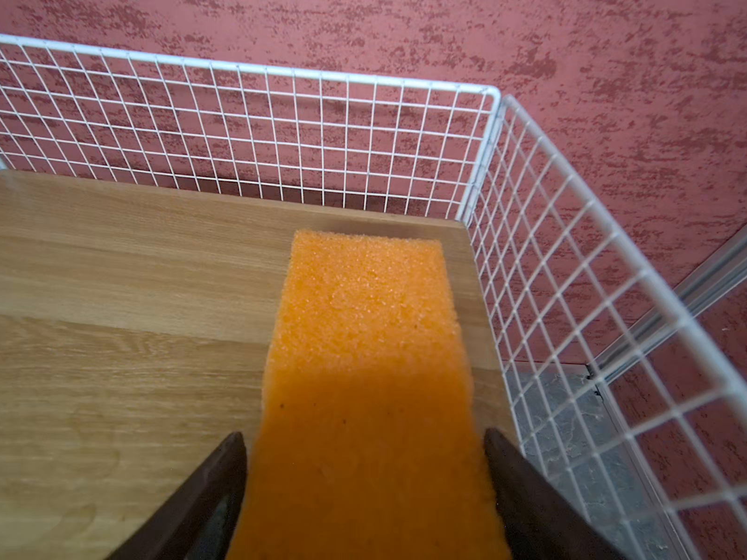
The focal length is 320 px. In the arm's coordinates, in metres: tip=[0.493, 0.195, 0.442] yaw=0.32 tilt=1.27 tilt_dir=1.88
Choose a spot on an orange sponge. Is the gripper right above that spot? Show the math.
Orange sponge: pixel (369, 471)
Going straight down, the gripper lands at: (355, 452)
Gap right in the picture ≈ 0.004 m
Gap up in the picture ≈ -0.008 m
Picture right, in the arm's axes = (cos(yaw), sin(yaw)) = (cos(0.32), sin(0.32)) = (0.949, 0.315)
Picture up, in the arm's axes = (-sin(yaw), cos(yaw)) = (-0.315, 0.949)
Move = gap right · picture right + gap up · picture up = 0.004 · (0.949, 0.315) + (-0.008) · (-0.315, 0.949) = (0.006, -0.006) m
New position = tip + move = (0.493, 0.195) + (0.006, -0.006) = (0.499, 0.189) m
Length of the move = √(0.006² + (-0.006)²) = 0.008 m
Lined up (within 0.02 m)? 0.008 < 0.02, so yes
